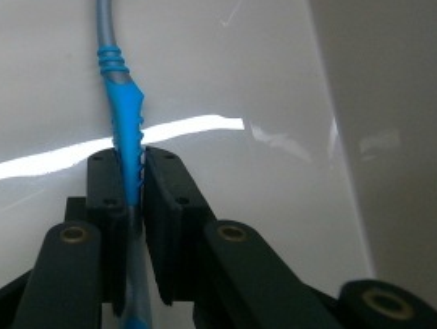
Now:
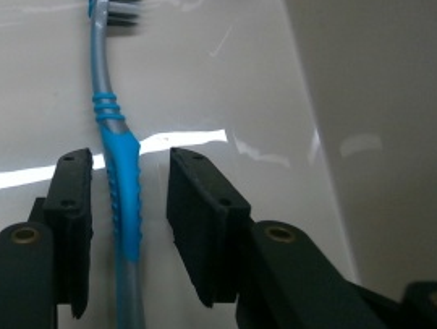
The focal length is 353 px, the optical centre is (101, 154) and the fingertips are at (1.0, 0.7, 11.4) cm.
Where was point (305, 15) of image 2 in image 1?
out of view
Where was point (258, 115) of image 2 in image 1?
[273, 102]
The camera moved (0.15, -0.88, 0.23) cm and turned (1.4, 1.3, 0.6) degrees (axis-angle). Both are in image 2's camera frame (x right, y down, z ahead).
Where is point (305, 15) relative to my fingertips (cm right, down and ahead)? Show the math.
Same point in image 1: out of view, so can't triangulate
Estimated depth ≈ 11.9 cm
Right of the camera = (x - centre x) * depth / focal length = (305 - 101) * 11.9 / 353 = 6.9 cm
Down from the camera = (y - centre y) * depth / focal length = (15 - 154) * 11.9 / 353 = -4.7 cm
Offset = (right, down, depth) - fingertips = (6.9, -4.7, 11.9) - (1.0, 0.7, 11.4) = (5.9, -5.4, 0.5) cm
Between the fingers? no
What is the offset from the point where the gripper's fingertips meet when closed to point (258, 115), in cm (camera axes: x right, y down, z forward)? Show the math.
Same point in image 1: (273, 102)
Lens distortion: small
Corrected for the turn = (273, 102) rotated by (-1.4, -1.3, -0.6) degrees = (262, 110)
Shift in y = 110 - 115 = -5 px, too small to triangulate
Estimated depth ≈ 11.9 cm
Right of the camera = (x - centre x) * depth / focal length = (258 - 101) * 11.9 / 353 = 5.3 cm
Down from the camera = (y - centre y) * depth / focal length = (115 - 154) * 11.9 / 353 = -1.3 cm
Offset = (right, down, depth) - fingertips = (5.3, -1.3, 11.9) - (1.0, 0.7, 11.4) = (4.3, -2.0, 0.5) cm
Between the fingers? maybe
